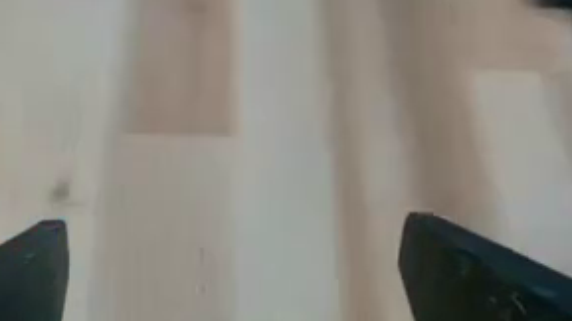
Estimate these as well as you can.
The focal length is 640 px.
How much farther from the viewer is point (88,18) than point (456,268)? Use a full sentence.
Relative to point (456,268), point (88,18) is further back by 14.1 centimeters.
Please compute the straight-line distance between point (519,304) and point (88,18). Use a full sentence.
distance from point (519,304) to point (88,18) is roughly 19.8 centimeters
How far would I have to move to get from point (16,316) to point (456,268) in a straight line? Use a full sentence.
A straight line from point (16,316) to point (456,268) would be 5.9 centimeters long.
